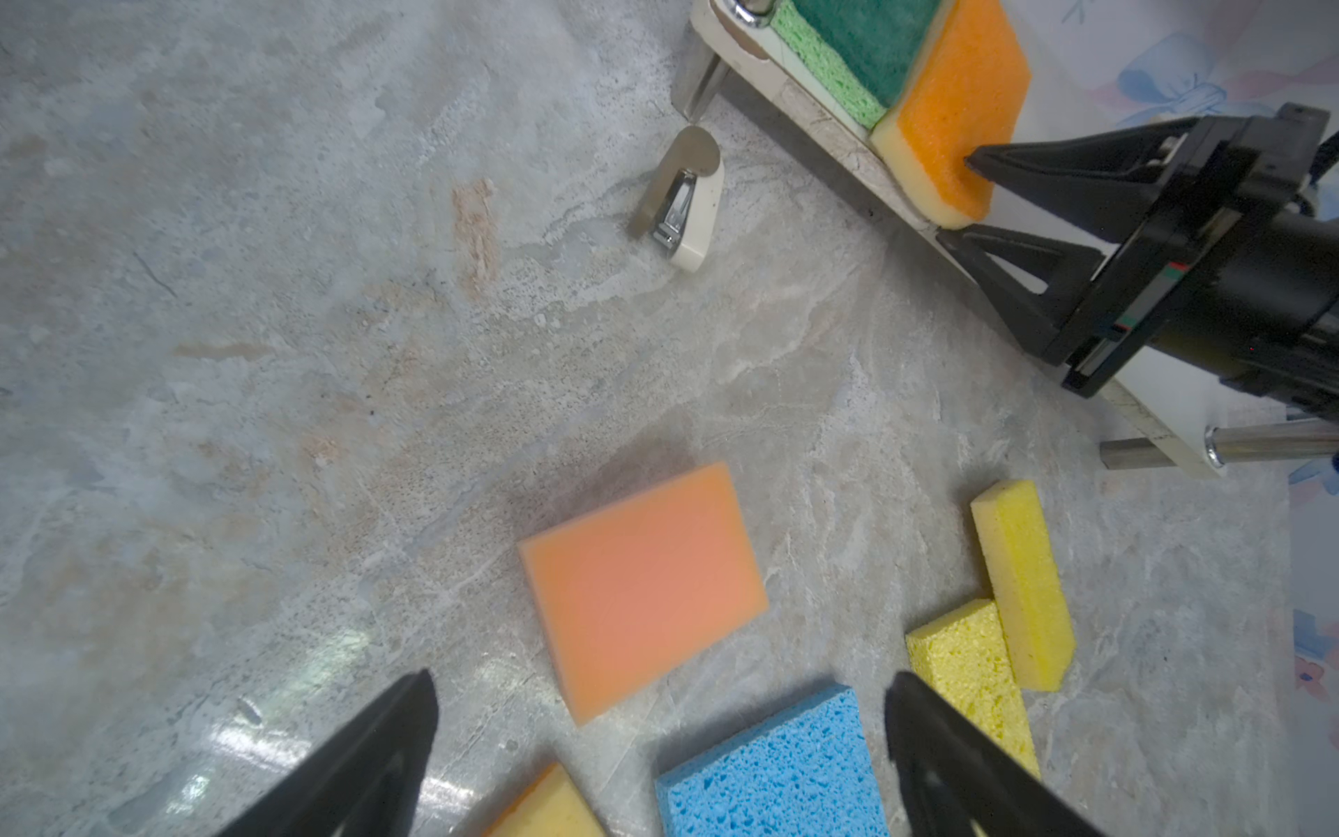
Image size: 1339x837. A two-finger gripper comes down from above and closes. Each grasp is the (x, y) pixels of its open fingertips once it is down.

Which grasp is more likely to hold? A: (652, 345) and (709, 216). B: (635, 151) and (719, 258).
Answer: B

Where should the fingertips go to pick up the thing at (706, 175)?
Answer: [[630, 172], [720, 242]]

